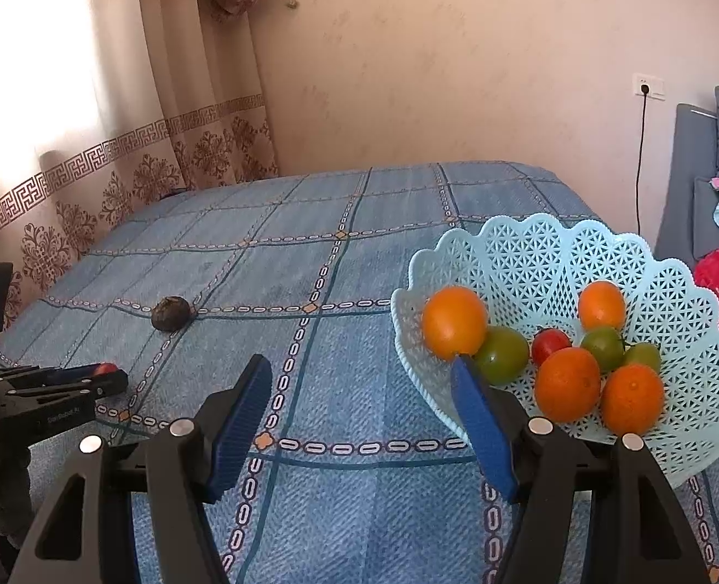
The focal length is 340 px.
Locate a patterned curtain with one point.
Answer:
(88, 201)

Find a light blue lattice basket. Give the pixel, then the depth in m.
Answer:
[527, 256], 0.234 m

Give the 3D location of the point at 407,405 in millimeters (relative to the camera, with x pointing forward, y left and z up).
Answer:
(192, -29, -67)

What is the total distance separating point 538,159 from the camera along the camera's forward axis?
3.495 ft

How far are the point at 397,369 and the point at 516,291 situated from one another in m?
0.106

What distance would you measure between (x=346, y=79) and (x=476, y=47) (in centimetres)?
48.0

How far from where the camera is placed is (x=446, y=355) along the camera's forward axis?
16.6 centimetres

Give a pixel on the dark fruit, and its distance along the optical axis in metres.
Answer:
[172,313], 0.277 metres

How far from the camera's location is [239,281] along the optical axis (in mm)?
335

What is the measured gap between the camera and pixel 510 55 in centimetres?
86.6

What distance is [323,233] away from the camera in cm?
39.3

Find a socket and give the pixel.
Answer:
(648, 86)

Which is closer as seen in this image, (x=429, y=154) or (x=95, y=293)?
(x=95, y=293)

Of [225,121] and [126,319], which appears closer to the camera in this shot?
[126,319]

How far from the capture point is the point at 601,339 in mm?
159

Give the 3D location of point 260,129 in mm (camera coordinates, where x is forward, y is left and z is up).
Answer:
(1131, 374, 611)

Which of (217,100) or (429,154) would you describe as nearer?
(217,100)

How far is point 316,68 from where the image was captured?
1018 mm

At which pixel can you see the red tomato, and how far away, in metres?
(105,368), 0.215 metres

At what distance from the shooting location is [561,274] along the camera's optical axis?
0.227 metres

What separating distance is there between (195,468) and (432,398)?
3.57 inches

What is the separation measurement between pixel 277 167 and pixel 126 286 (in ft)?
3.387
